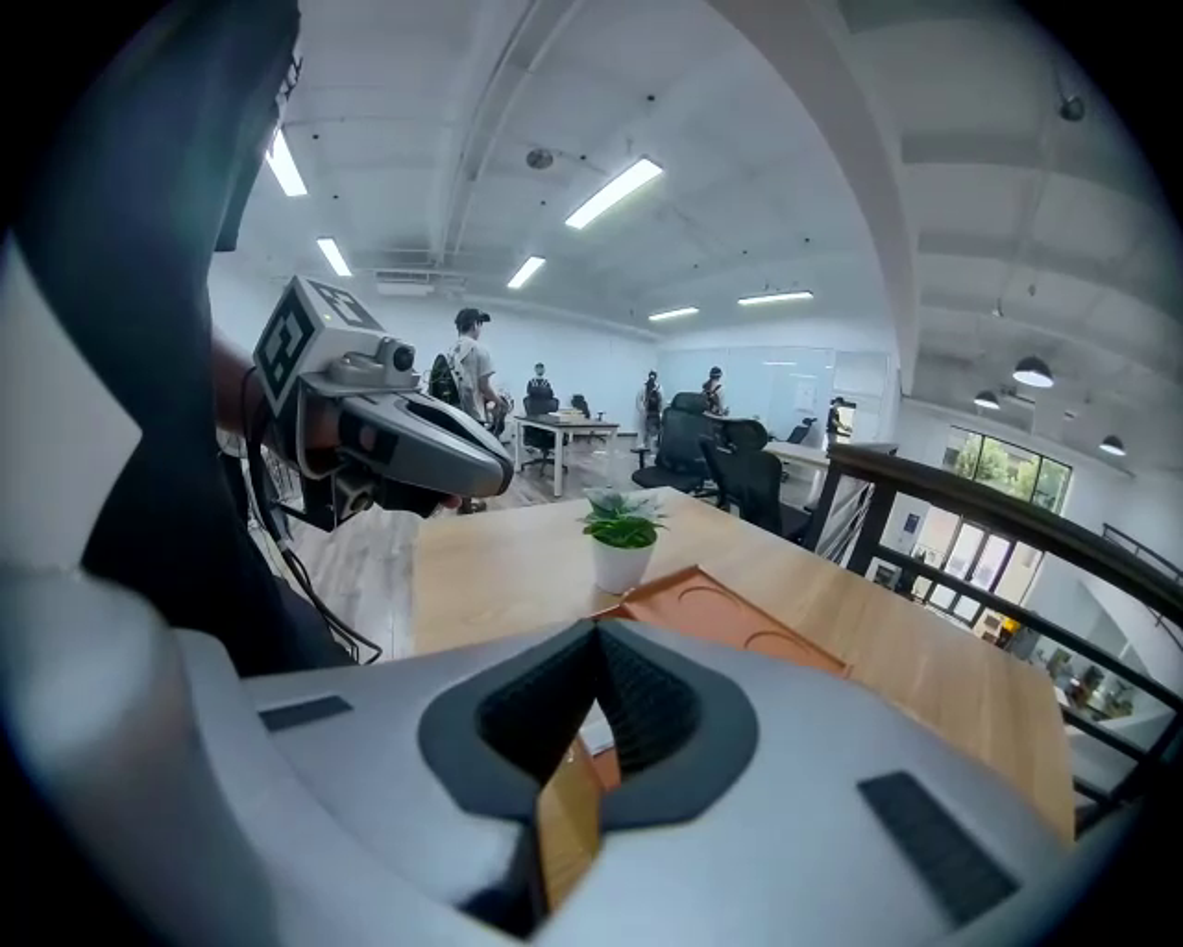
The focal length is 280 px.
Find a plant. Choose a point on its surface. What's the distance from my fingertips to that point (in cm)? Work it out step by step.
Where the fingertips would meet: at (576, 607), depth: about 10.7 cm
Plant: at (621, 520), depth: about 40.4 cm
Forward = object depth - fingertip depth = 40.4 - 10.7 = 29.7 cm
Right of the fingertips: about 4.9 cm
Down from the fingertips: about 1.2 cm
Straight-line distance = sqrt(forward^2 + right^2 + down^2) = sqrt(29.7^2 + 4.9^2 + 1.2^2) = 30.1 cm
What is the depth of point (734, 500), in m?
1.46
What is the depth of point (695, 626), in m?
0.29
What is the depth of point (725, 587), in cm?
34.9
